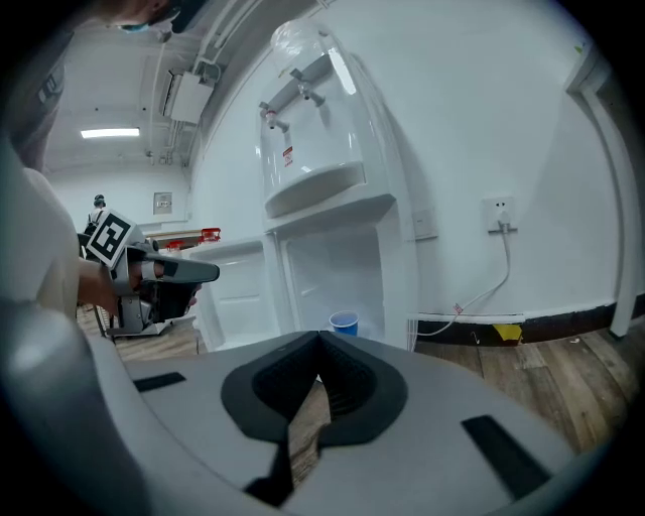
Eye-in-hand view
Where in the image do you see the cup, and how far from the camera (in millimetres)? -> column 345, row 324, 360 millimeters
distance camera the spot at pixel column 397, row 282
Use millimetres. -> about 218 millimeters
